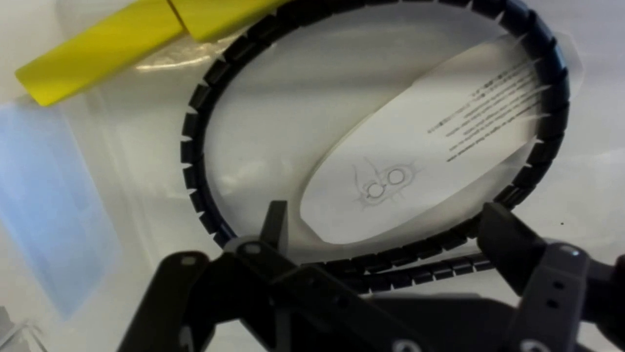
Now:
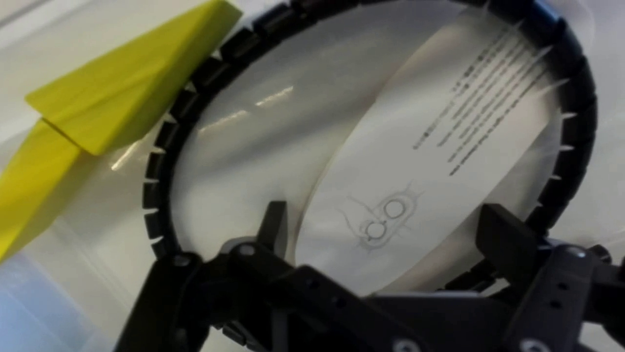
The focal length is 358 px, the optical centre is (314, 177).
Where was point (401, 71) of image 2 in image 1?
[442, 65]
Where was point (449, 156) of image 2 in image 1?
[451, 146]
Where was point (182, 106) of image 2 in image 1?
[266, 28]
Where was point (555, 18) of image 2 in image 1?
[562, 67]
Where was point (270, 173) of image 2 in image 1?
[307, 114]
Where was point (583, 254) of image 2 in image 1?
on the gripper
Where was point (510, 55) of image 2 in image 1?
[520, 82]
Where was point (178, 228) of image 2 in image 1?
[206, 136]
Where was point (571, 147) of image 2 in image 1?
[531, 166]
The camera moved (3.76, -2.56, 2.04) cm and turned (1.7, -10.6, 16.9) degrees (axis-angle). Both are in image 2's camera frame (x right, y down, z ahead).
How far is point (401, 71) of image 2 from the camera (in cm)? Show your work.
Same point in image 1: (442, 65)
Lens distortion: small
Corrected for the turn = (442, 65) rotated by (-1.7, 10.6, -16.9) degrees = (479, 24)
Shift in x = 479 - 401 = 78 px
Pixels from centre = 479 - 314 = 165 px
Depth = (focal length * move right - pixels from centre * move ahead) / shift = (358 * 3.76 - 165 * 2.04) / 78 = (1346.08 - 336.6) / 78 = 1009.48 / 78 = 12.9 cm
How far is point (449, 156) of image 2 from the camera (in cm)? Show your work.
Same point in image 1: (451, 146)
Lens distortion: small
Corrected for the turn = (451, 146) rotated by (-1.7, 10.6, -16.9) degrees = (517, 102)
Shift in x = 517 - 449 = 68 px
Pixels from centre = 517 - 314 = 203 px
Depth = (focal length * move right - pixels from centre * move ahead) / shift = (358 * 3.76 - 203 * 2.04) / 68 = (1346.08 - 414.12) / 68 = 931.96 / 68 = 13.7 cm
